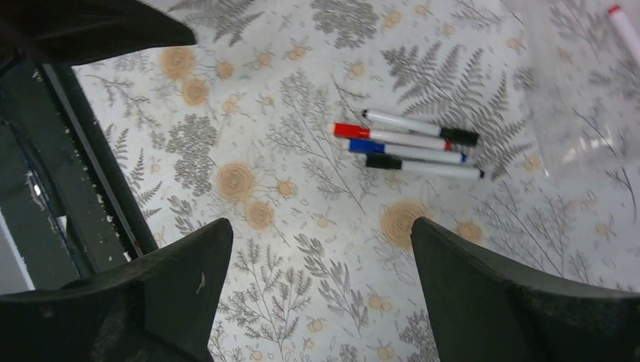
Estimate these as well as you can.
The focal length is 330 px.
Which one's closer to my fingers, the marker @ column 463, row 137 or the black cap @ column 379, row 161?
the black cap
In order to align with the red cap @ column 347, row 131, should the arm translate left or right?
right
What's the remaining forward stroke to the red cap @ column 347, row 131?
approx. 5.8 inches
